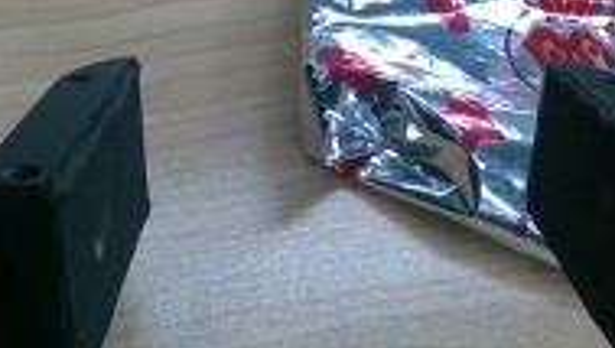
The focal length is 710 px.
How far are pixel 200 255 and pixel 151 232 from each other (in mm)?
10

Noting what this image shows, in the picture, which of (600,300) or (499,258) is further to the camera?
(499,258)

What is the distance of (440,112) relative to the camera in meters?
0.141

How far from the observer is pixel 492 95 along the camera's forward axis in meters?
0.151

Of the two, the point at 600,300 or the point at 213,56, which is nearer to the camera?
the point at 600,300

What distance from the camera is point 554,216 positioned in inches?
4.09

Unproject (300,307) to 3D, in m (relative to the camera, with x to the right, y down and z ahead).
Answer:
(-0.001, 0.025, 0.136)

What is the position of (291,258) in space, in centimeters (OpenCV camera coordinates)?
(-0.3, 1.6, 14.0)

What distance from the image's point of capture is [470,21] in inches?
6.31

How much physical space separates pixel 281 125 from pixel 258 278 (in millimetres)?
35

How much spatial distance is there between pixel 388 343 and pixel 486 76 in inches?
2.41

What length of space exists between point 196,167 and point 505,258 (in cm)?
6.7

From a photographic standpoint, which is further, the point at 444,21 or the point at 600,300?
the point at 444,21

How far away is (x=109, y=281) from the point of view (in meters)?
0.090

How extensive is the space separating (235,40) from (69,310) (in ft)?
0.319

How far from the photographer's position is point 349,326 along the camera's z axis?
0.136m

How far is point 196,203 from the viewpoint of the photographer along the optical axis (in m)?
0.141

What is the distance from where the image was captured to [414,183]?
0.145 m

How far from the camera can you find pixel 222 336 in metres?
0.130

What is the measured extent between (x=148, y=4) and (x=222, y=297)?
0.235 feet

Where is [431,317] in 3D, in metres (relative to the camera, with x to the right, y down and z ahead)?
(0.024, 0.028, 0.141)
